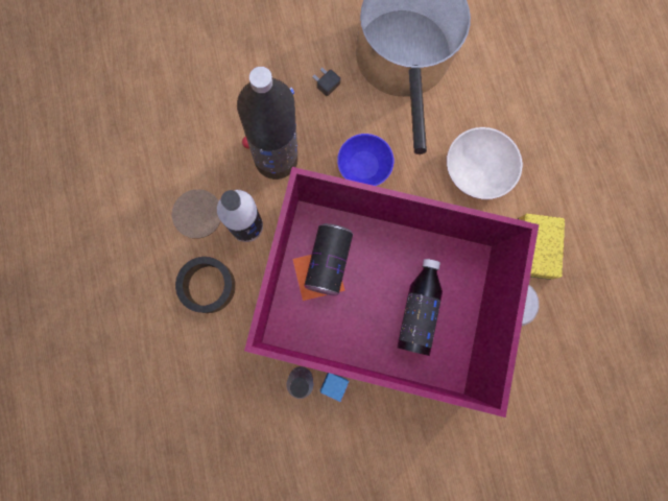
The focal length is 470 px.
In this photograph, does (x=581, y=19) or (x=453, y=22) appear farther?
(x=581, y=19)

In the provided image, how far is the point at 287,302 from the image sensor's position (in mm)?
887

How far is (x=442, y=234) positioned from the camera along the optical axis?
0.921 m

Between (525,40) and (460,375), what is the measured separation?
69.4 centimetres

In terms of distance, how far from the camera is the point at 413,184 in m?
0.941

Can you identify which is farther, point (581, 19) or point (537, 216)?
point (581, 19)

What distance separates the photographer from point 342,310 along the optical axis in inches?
35.07

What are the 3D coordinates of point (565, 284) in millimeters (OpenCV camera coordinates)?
(436, 64, 925)

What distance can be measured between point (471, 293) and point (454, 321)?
0.206ft

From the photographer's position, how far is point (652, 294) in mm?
931

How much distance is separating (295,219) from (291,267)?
0.094 meters

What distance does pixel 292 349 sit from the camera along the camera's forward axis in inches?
34.42

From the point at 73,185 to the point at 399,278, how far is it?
2.186 feet

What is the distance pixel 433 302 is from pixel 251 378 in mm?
360

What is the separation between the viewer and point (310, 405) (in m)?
0.863

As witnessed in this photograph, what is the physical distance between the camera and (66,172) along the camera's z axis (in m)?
0.906

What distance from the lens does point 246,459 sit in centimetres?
84.1

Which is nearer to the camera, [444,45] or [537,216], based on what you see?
[537,216]

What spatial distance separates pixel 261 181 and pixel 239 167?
5.2 cm

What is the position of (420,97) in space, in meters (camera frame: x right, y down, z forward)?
(0.149, -0.267, 0.834)

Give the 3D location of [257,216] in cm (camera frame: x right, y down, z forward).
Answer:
(-13.3, -5.9, 80.7)
